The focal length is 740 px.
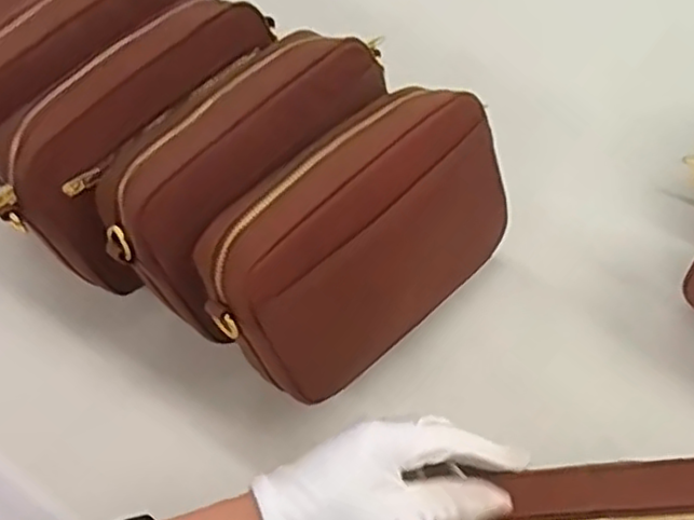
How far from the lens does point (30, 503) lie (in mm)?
456

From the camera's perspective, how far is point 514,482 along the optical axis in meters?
0.373

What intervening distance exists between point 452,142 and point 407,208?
46 mm

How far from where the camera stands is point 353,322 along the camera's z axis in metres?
0.434

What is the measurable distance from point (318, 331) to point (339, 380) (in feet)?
0.142

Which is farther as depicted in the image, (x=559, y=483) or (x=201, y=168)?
(x=201, y=168)

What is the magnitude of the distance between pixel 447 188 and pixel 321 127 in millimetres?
83

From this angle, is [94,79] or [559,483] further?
[94,79]

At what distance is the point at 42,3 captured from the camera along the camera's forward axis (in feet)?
1.595

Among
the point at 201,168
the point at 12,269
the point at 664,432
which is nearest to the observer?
the point at 201,168

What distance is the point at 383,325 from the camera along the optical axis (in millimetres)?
451

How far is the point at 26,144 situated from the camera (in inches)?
17.12

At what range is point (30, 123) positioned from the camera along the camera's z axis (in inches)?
17.27

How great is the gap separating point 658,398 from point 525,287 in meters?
0.118

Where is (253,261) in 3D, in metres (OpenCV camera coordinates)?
(-0.048, 0.001, 0.383)

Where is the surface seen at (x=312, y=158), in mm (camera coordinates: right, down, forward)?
(-19, -56, 416)

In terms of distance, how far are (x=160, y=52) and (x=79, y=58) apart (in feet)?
0.160

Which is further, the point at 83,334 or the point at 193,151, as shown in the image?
the point at 83,334

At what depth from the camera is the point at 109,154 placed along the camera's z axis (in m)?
0.450

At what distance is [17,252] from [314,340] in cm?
24.4

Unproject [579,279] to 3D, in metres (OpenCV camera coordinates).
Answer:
(0.171, 0.015, 0.540)

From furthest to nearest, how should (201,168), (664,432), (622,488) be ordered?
(664,432) > (201,168) > (622,488)

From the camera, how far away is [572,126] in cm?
76.4
